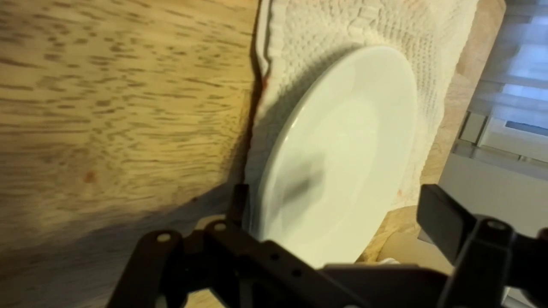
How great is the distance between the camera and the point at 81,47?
9.6 centimetres

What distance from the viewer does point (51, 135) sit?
0.323 feet

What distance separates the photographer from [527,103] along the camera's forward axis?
5.426ft

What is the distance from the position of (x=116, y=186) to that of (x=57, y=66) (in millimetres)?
46

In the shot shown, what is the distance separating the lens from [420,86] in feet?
0.87

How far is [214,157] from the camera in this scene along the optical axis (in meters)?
0.15

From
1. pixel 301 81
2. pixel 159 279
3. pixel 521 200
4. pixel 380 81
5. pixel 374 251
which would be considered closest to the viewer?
pixel 159 279

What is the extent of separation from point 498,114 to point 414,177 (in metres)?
1.78

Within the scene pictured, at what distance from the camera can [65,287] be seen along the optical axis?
0.388 feet

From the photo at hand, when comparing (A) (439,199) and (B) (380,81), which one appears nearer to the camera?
(A) (439,199)

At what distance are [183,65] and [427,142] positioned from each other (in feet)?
0.94

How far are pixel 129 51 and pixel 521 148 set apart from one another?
6.917ft

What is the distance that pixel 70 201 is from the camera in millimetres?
109

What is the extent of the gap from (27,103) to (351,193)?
0.20 metres

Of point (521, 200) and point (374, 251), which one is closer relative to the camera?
point (374, 251)

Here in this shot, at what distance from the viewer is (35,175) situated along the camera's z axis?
0.10 metres

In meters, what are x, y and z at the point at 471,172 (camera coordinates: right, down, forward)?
(0.739, 0.063, 1.189)

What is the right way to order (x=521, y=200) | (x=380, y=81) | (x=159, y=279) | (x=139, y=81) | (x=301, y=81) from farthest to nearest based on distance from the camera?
(x=521, y=200) → (x=380, y=81) → (x=301, y=81) → (x=139, y=81) → (x=159, y=279)

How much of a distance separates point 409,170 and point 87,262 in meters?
0.30

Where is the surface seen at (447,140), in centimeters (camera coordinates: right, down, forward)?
(22.4, -2.1, 41.1)

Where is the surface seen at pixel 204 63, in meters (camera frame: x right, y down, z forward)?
(-0.029, -0.037, 0.128)

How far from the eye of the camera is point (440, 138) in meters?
0.39

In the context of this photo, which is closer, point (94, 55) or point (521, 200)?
point (94, 55)
